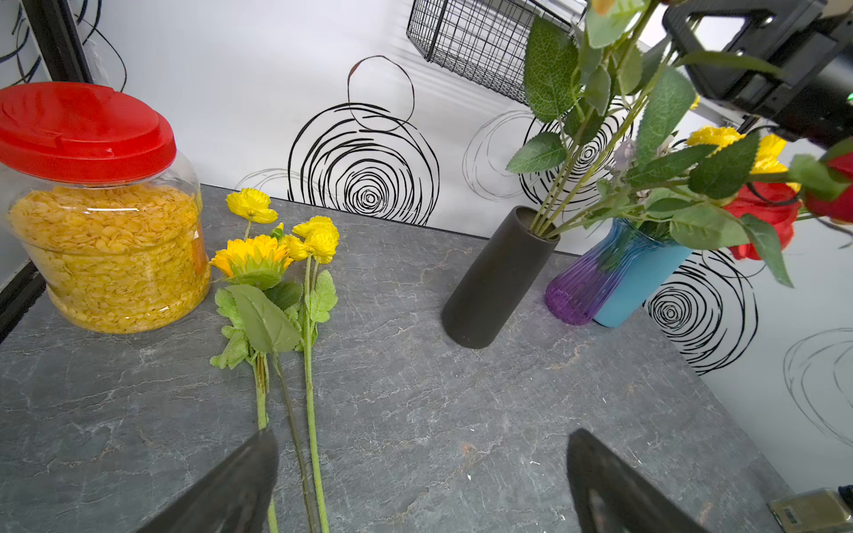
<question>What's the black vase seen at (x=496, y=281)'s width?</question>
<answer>approx. 0.079 meters</answer>
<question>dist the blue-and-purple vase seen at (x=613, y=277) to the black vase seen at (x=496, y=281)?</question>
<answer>approx. 0.314 meters</answer>
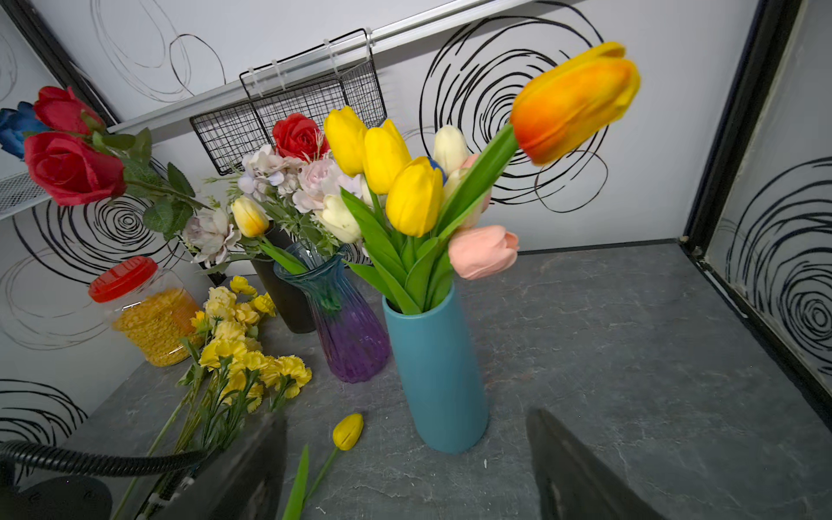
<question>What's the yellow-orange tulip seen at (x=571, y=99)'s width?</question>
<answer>approx. 0.029 meters</answer>
